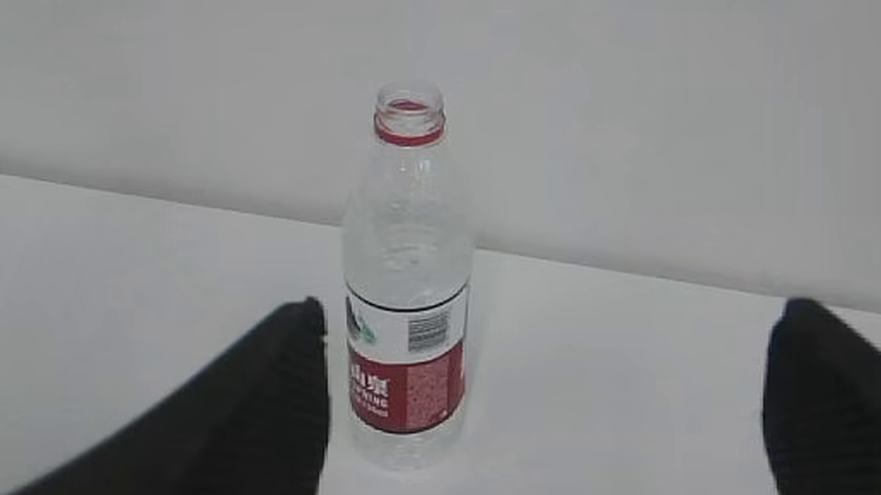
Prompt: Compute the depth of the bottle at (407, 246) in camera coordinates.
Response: The bottle at (407, 246) appears at a camera distance of 389 mm.

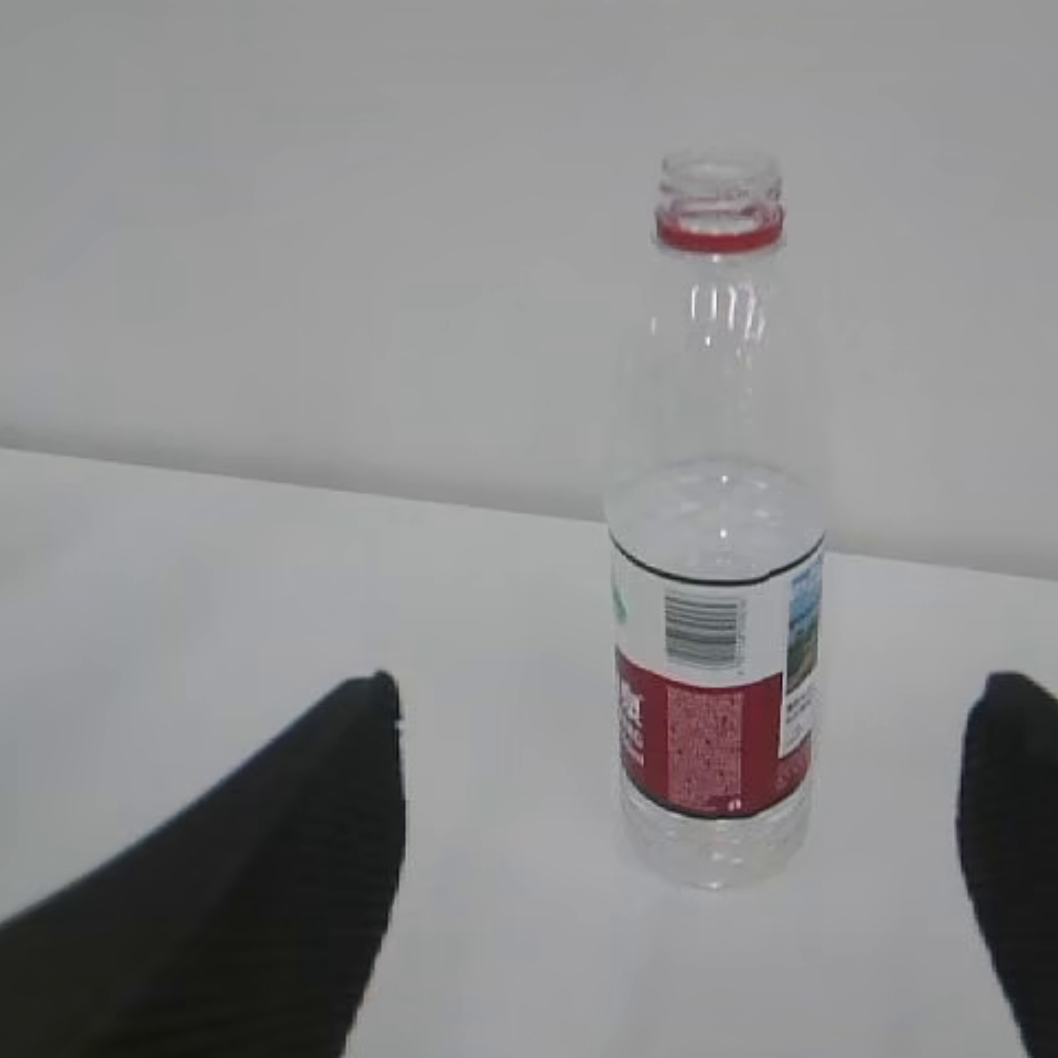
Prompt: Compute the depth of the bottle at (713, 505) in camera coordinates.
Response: The bottle at (713, 505) appears at a camera distance of 281 mm.

